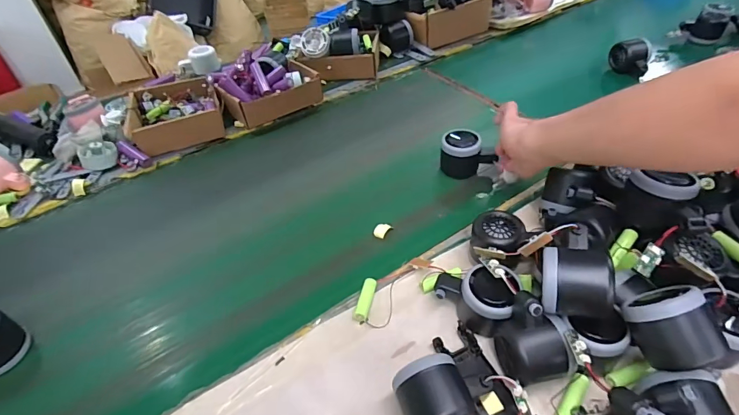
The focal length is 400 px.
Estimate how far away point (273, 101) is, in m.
0.710
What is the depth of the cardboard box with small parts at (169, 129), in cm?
73.4
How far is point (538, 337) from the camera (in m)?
0.334
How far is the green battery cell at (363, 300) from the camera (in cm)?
44.2
